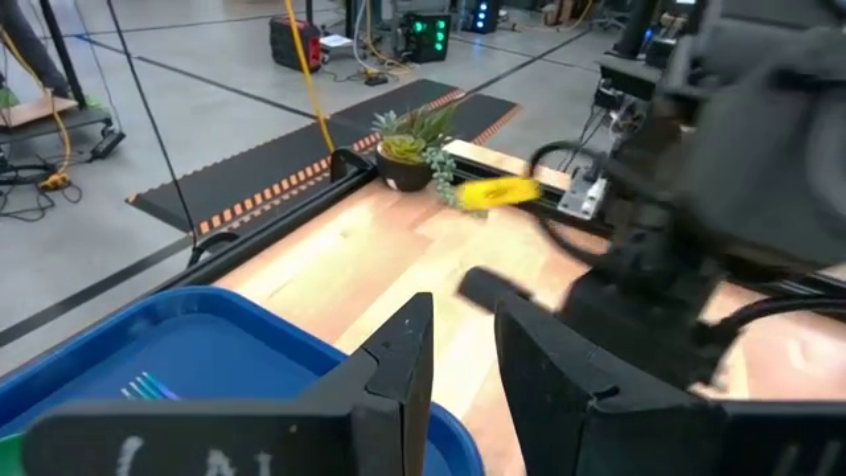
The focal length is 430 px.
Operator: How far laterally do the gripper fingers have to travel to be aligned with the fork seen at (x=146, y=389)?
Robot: Left: 23.8 centimeters
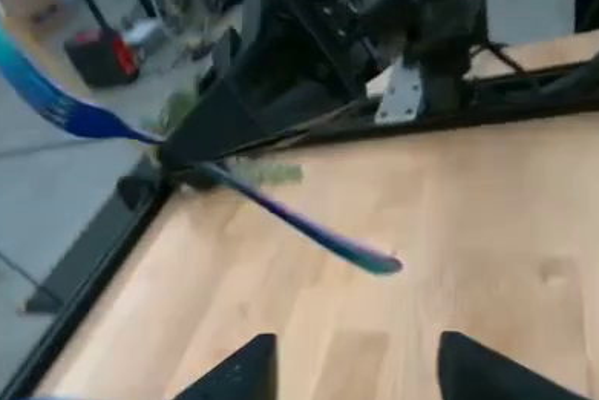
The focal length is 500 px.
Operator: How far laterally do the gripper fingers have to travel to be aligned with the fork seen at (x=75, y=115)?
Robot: Left: 10.0 centimeters
